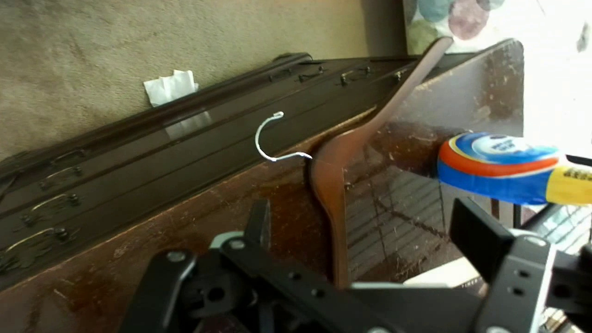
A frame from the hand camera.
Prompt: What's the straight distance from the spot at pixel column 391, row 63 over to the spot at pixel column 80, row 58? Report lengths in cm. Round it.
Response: 78 centimetres

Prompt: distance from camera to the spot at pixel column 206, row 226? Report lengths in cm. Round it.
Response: 36 centimetres

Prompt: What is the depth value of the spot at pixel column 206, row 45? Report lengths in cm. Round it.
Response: 104 centimetres

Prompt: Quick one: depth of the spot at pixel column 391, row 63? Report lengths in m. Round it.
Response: 0.77 metres

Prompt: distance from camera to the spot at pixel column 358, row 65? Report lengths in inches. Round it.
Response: 33 inches

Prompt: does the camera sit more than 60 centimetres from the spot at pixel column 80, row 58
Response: yep

